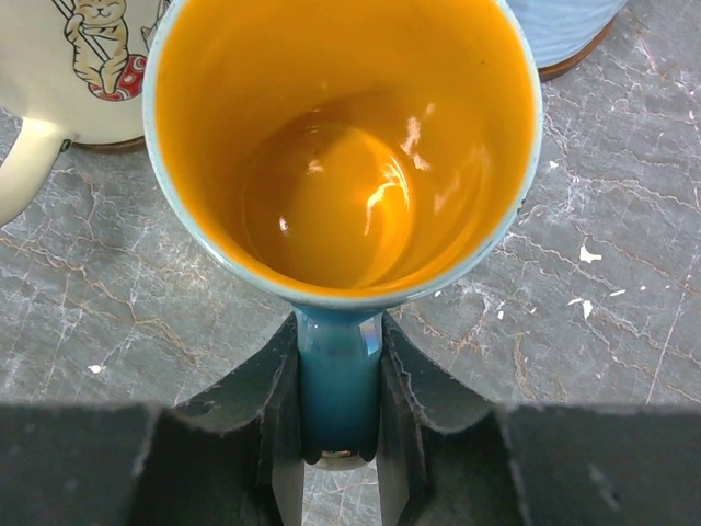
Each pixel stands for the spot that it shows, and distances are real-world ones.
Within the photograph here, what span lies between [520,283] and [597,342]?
0.05 meters

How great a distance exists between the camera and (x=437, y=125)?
0.14m

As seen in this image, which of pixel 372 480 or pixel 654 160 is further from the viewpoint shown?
pixel 654 160

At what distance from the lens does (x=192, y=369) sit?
0.20 m

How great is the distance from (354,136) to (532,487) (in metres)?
0.13

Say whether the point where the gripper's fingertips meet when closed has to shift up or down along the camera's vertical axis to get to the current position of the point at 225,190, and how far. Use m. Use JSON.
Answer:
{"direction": "up", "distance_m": 0.037}

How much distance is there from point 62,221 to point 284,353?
0.503 ft

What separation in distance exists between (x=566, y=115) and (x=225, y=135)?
17.8 centimetres

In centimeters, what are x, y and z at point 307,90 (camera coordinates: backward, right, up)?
(-13.7, -1.3, 5.0)

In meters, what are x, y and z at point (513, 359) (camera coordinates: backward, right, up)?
(-0.216, 0.074, -0.044)

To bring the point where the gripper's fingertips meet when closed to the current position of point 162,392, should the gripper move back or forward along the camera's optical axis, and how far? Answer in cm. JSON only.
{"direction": "forward", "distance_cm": 5.1}

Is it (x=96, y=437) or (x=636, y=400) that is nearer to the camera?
(x=96, y=437)

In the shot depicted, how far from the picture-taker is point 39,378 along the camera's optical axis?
19.6cm

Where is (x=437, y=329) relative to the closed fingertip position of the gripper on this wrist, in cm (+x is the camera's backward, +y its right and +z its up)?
(-6.5, 4.2, -1.3)

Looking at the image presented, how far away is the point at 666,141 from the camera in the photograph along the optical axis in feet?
0.77

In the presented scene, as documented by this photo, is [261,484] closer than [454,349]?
Yes

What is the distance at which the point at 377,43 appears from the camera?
0.13 metres

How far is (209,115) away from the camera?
0.376 feet

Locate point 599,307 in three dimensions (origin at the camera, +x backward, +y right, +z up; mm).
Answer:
(-223, 117, -21)

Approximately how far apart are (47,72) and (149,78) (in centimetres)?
7.5

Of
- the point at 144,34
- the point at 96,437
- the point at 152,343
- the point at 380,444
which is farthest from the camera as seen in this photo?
the point at 152,343

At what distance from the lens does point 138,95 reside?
17.1 cm

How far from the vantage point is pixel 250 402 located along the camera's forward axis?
0.08 metres

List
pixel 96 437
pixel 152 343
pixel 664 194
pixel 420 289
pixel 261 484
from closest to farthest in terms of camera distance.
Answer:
pixel 96 437, pixel 261 484, pixel 420 289, pixel 152 343, pixel 664 194

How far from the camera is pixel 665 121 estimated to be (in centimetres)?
23.5

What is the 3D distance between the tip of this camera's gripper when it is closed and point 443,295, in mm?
81

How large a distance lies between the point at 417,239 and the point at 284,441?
0.08m
